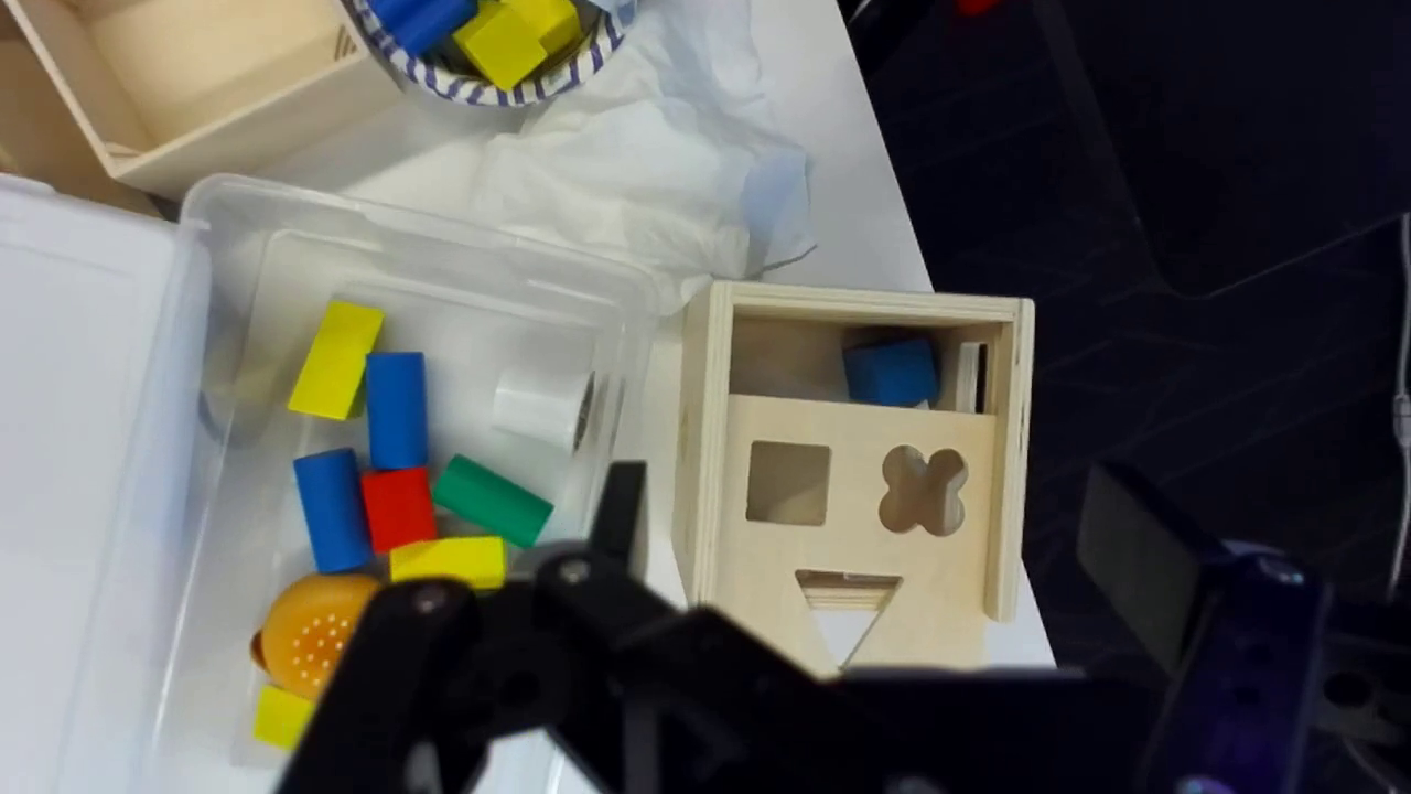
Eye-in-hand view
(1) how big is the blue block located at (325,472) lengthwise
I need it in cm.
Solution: Roughly 6.1 centimetres
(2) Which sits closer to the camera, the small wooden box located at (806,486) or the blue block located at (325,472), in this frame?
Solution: The small wooden box
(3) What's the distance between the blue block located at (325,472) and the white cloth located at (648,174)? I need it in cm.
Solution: Roughly 22.5 centimetres
